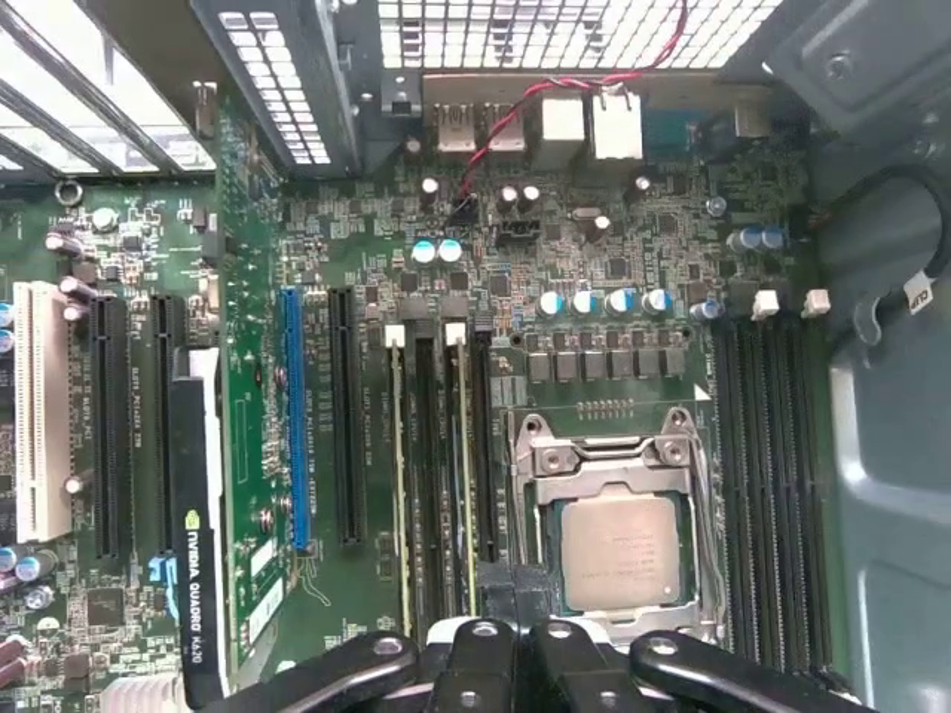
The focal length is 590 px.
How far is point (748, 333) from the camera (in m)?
0.23
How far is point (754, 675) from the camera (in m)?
0.09
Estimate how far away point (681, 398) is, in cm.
22.5
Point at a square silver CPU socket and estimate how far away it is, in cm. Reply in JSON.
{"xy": [618, 538], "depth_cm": 21.3}
